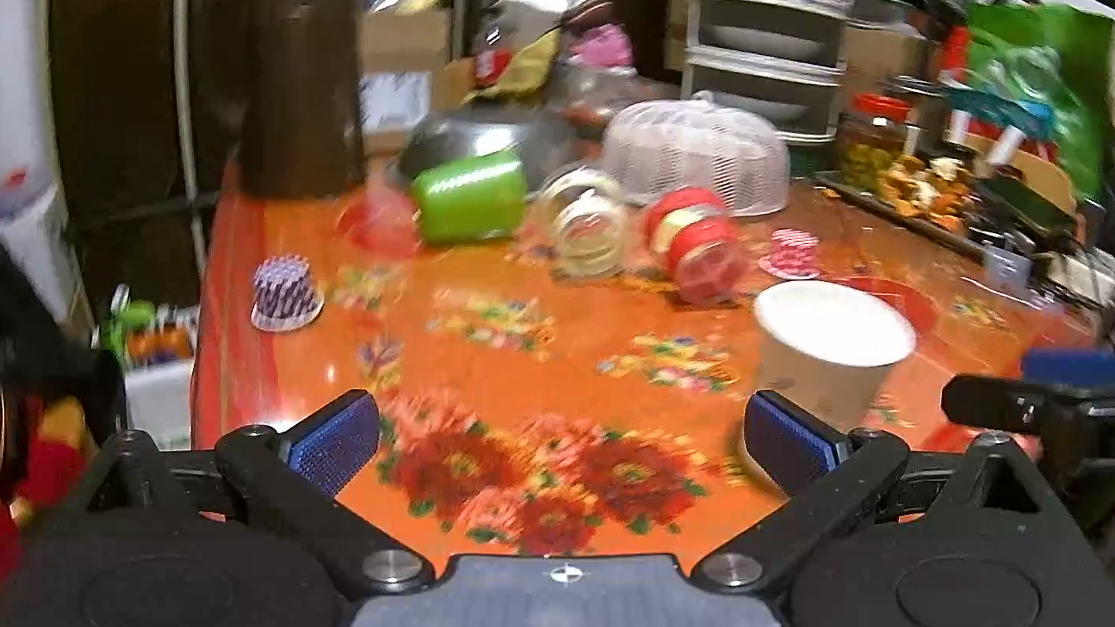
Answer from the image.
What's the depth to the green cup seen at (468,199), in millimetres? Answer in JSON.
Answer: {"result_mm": 465}
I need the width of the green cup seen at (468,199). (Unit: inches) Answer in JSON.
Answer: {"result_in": 3.5}
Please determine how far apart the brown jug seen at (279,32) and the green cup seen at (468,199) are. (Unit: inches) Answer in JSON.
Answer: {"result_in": 11.3}
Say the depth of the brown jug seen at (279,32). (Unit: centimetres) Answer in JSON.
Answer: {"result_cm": 50.8}
